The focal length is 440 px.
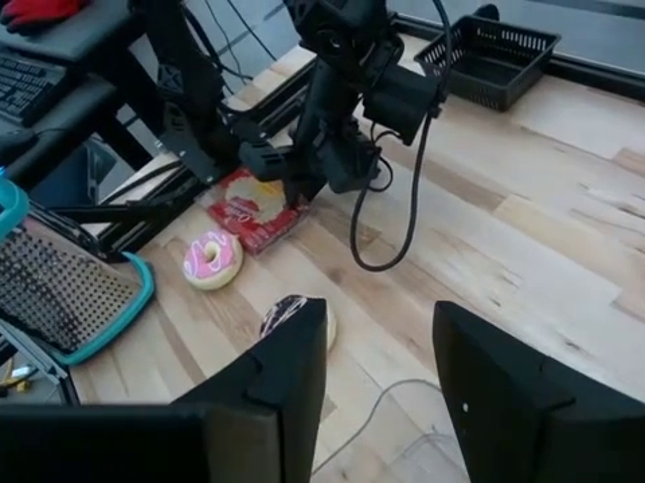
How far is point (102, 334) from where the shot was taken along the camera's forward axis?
0.562m

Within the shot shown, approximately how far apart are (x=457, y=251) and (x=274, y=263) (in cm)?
22.5

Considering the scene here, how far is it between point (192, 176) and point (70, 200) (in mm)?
1025

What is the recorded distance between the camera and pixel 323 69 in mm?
446

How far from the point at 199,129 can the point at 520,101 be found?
444mm

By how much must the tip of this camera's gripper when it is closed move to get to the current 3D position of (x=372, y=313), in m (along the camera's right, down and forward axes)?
(0.039, 0.058, 0.359)

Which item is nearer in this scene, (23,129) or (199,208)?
(199,208)

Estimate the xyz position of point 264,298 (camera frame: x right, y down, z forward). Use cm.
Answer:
(-7.0, 6.9, 53.1)

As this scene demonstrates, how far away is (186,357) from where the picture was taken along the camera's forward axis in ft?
1.714

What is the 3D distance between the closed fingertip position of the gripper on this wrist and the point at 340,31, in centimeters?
34.5

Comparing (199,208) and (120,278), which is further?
(199,208)

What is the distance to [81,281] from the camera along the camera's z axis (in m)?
0.540

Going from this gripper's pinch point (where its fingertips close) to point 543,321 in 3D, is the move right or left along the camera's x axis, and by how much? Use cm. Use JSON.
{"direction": "right", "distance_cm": 19.1}

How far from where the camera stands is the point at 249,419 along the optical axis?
0.047m

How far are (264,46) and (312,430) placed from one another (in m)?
3.068

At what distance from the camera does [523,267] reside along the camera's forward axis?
43.4 cm

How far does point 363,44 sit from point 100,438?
415 millimetres

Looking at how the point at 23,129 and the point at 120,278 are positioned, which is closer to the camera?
the point at 120,278

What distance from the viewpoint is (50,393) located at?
1.887 ft

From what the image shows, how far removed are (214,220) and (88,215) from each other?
0.542ft

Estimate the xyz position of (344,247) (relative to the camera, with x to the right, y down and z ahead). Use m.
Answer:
(0.027, 0.007, 0.532)

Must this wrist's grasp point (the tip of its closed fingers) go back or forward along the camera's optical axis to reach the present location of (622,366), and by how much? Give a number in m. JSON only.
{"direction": "forward", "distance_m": 0.245}

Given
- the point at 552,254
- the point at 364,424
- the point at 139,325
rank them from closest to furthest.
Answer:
the point at 364,424 → the point at 552,254 → the point at 139,325

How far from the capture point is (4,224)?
1.479 ft

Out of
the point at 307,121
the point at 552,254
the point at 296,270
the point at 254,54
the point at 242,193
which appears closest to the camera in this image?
the point at 552,254

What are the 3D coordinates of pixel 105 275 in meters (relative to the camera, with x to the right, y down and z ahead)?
(-0.270, 0.043, 0.554)

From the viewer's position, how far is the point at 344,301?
0.489 meters
